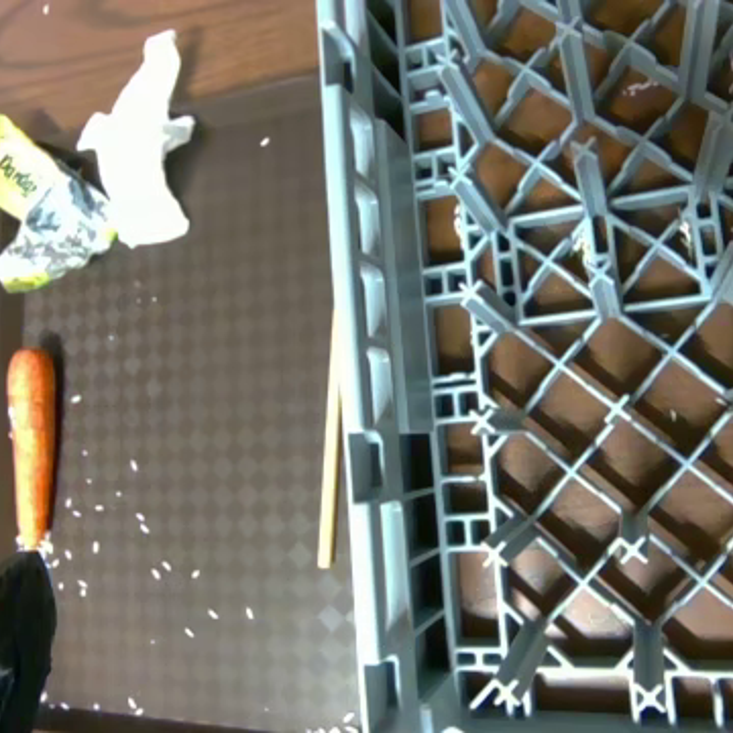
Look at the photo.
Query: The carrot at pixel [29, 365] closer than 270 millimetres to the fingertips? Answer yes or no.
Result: no
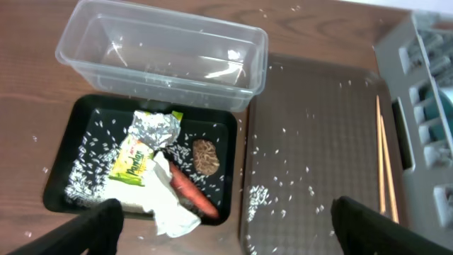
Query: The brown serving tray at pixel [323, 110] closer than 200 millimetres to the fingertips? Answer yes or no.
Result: no
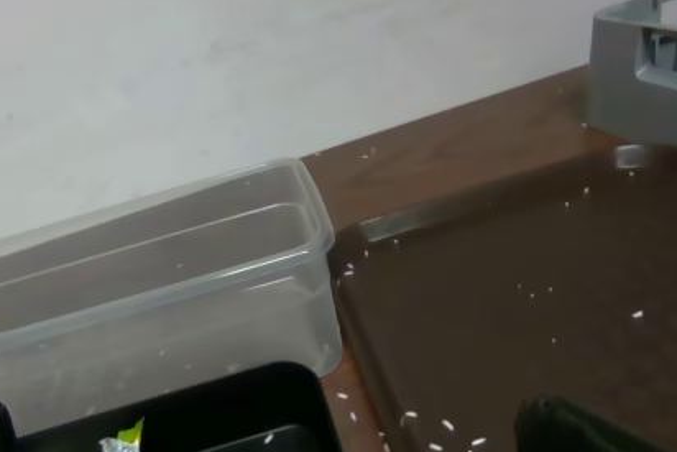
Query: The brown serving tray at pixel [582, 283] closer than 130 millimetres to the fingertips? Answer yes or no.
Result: no
